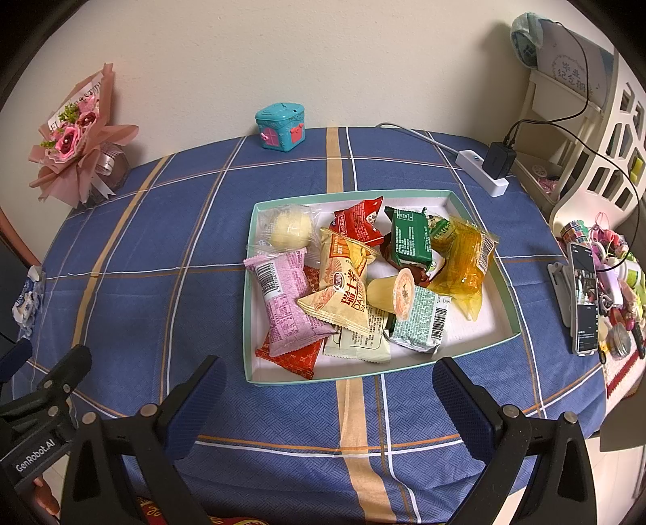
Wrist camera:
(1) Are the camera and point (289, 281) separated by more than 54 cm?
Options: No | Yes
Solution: No
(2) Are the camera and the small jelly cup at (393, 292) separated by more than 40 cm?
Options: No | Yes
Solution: No
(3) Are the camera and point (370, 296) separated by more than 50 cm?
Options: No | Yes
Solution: No
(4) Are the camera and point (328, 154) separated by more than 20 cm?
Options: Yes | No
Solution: Yes
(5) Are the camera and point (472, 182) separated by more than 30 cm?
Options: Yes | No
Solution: Yes
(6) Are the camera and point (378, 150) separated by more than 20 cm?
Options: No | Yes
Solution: Yes
